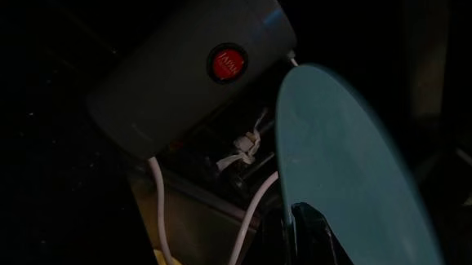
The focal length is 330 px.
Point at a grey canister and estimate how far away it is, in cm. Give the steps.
Location: (192, 70)
Endpoints: (157, 29), (227, 101)
Span in pixels = √((227 - 157)² + (101 - 29)²) = 100 px
True span ≈ 11.1 cm
Depth = focal length · true span / span in pixels = 330 · 11.1 / 100 = 36.6 cm
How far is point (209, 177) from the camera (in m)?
0.59
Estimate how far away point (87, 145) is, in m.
0.32
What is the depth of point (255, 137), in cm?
60.8
